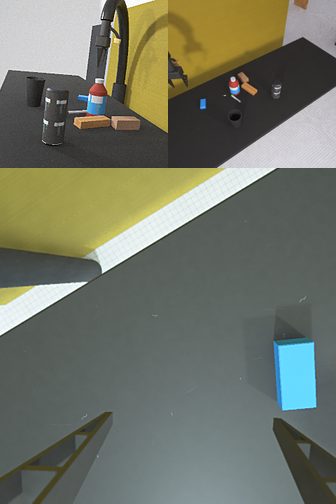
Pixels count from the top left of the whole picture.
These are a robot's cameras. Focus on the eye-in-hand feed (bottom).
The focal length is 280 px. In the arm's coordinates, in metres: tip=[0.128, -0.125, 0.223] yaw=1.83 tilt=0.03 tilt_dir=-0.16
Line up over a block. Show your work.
Block: pixel (295, 373)
Going straight down, the gripper lands at: (197, 340)
Error right in the image ≈ 0.092 m
Error up in the image ≈ -0.023 m
Image right, in the arm's axes = (cos(yaw), sin(yaw)) = (cos(1.83), sin(1.83)) = (-0.256, 0.967)
Image up, in the arm's axes = (-sin(yaw), cos(yaw)) = (-0.967, -0.256)
Move = error right * image right + error up * image up = 0.092 * (-0.256, 0.967) + (-0.023) * (-0.967, -0.256) = (-0.001, 0.095) m
Target = tip + move = (0.128, -0.125) + (-0.001, 0.095) = (0.127, -0.030) m
Length of the move = sqrt((-0.001)^2 + 0.095^2) = 0.095 m
Lined up before moving (within 0.02 m)? 0.095 >= 0.02, so no
